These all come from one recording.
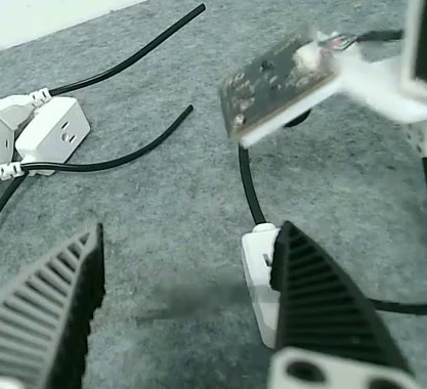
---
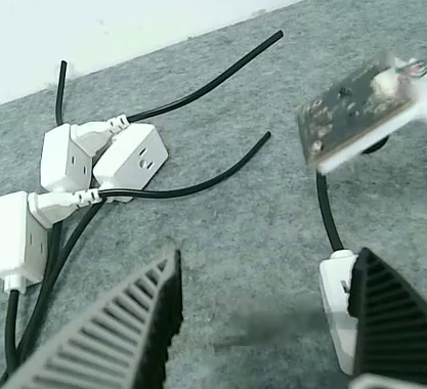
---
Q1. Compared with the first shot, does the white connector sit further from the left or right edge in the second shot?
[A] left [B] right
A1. [A] left

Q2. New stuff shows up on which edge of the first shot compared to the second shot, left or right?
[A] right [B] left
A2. [A] right

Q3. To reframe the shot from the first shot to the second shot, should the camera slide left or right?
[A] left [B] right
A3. [A] left

